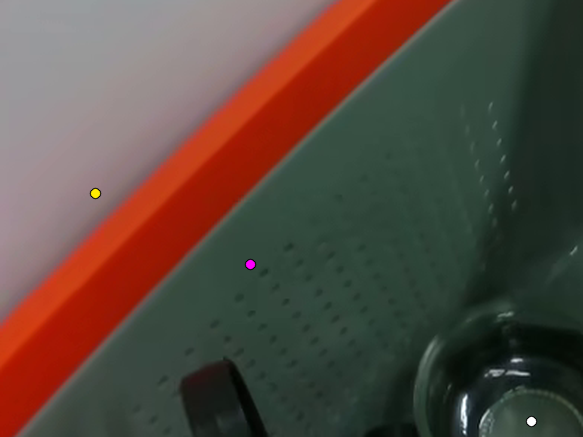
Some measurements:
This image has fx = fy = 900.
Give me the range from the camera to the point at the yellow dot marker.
234 mm.

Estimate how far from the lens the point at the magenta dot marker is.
247 mm.

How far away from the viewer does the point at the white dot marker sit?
341 mm.

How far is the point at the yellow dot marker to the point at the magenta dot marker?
45 mm.

